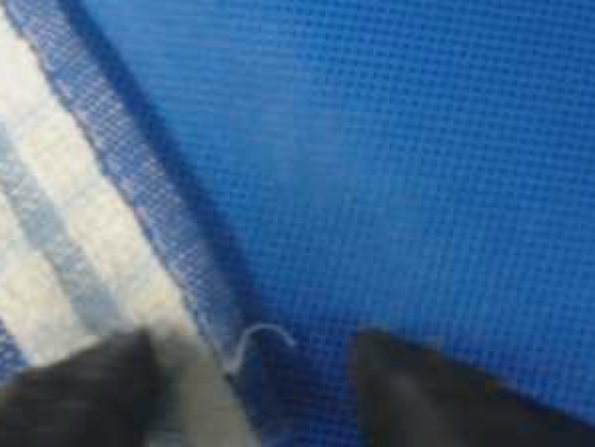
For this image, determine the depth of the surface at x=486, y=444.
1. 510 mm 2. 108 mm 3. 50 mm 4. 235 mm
2
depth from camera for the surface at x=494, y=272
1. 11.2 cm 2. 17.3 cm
2
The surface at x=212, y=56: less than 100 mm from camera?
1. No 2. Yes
1
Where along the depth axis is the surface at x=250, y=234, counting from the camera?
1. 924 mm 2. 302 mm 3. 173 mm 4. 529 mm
3
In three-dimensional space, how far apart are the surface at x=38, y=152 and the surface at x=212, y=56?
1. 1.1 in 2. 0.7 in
1
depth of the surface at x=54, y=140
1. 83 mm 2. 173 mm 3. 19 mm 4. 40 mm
2
